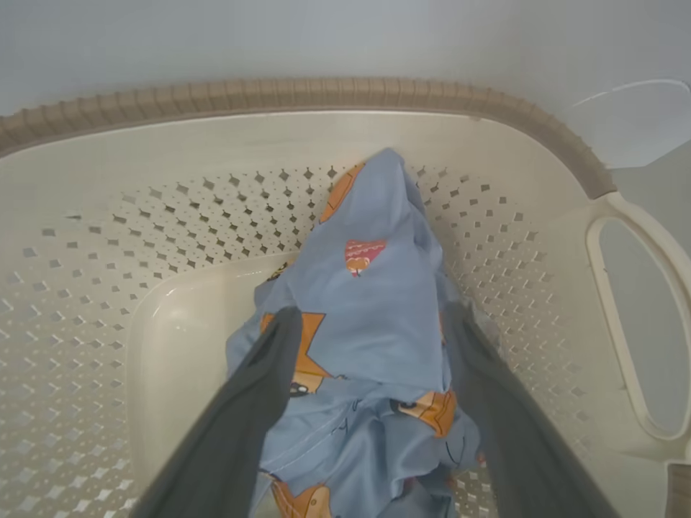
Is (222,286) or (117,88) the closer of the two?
(117,88)

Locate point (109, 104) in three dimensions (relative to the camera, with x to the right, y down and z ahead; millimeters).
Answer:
(-82, -54, 128)

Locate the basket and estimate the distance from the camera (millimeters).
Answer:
[281,94], 135 millimeters

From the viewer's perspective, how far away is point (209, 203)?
0.584ft

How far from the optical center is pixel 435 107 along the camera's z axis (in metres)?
0.155

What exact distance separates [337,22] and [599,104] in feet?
0.470

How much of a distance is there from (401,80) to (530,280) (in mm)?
124

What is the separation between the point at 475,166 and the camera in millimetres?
169

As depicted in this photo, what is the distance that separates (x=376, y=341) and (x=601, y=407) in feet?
0.362

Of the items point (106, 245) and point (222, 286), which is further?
point (222, 286)

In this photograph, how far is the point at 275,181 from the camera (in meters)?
0.170

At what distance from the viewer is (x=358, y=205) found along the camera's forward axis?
0.576 ft

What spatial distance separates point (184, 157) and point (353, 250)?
0.267 feet

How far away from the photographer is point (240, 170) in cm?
16.2

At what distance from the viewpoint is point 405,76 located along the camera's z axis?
13.4 centimetres

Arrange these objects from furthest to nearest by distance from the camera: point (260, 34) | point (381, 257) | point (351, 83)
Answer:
point (381, 257) → point (351, 83) → point (260, 34)

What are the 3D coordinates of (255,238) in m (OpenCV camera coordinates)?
(-0.052, -0.012, 0.212)

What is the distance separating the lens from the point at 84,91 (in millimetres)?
123
